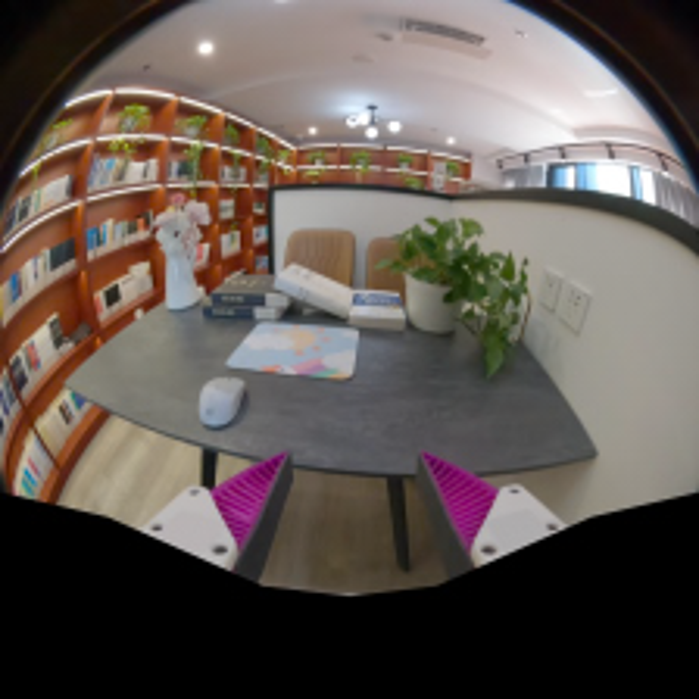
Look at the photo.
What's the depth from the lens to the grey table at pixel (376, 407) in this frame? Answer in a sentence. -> I'd estimate 42.8 centimeters.
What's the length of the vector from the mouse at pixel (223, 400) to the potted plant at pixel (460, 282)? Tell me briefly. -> Best guess: 51.3 centimeters.
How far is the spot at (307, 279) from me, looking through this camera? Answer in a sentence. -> The spot at (307, 279) sits about 73.2 centimeters away.
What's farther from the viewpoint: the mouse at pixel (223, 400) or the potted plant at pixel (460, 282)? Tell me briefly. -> The potted plant, by depth.
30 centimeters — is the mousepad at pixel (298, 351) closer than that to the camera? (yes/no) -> No.
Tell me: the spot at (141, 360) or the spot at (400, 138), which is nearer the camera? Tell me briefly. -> The spot at (141, 360), by the look of it.
